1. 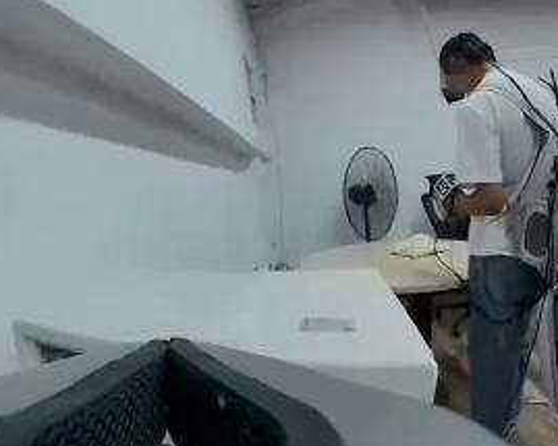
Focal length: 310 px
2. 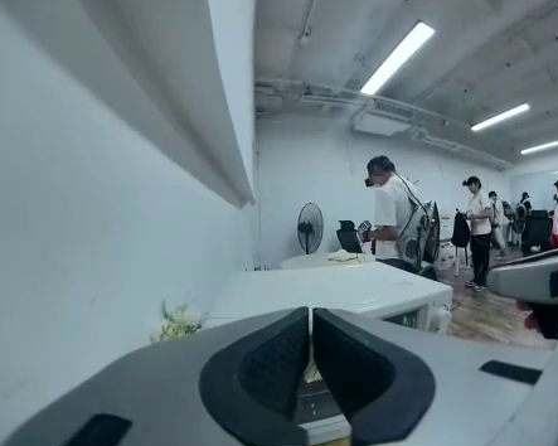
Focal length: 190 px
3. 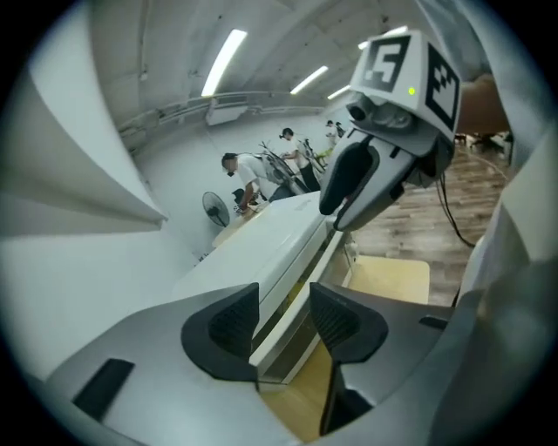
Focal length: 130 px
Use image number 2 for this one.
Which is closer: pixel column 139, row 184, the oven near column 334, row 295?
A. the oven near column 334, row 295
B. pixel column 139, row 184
A
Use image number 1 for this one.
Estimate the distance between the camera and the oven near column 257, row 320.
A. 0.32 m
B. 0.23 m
A
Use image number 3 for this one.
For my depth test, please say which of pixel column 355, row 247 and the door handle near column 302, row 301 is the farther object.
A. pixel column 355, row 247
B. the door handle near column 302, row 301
A
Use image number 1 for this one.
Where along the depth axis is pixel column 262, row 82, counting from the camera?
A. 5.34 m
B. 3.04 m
B
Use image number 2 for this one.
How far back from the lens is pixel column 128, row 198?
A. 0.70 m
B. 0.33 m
B
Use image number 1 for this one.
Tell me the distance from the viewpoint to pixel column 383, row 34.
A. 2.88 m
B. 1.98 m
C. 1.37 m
A
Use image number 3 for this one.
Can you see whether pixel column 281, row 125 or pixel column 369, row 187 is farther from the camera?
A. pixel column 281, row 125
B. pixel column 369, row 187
A
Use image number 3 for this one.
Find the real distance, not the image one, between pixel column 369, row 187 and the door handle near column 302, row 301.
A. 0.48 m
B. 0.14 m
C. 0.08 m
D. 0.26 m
B
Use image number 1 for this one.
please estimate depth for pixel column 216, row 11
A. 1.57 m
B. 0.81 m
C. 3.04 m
A
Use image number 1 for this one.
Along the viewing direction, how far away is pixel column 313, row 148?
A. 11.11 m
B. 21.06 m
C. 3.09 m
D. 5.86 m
C
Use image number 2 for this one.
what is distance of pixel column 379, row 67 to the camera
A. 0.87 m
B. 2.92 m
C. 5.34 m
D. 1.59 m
D
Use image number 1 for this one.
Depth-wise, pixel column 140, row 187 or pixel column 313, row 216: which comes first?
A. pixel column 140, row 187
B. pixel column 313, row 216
A
